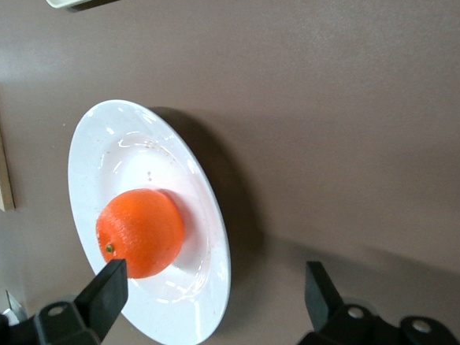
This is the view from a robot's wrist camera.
Which direction in the image should the plate at pixel (124, 150) move to be in line with the gripper? Say right or left. -> Right
Determine whether a 2 inches forward translation of the gripper leaves the fingertips short of the point level with the orange at pixel (139, 228). Answer yes or no. -> Yes
In the photo, do the fingertips sit to the right or to the left of the orange at pixel (139, 228)? -> Right
On screen, relative to the orange at pixel (139, 228), is the plate at pixel (124, 150) up or down? -> Up
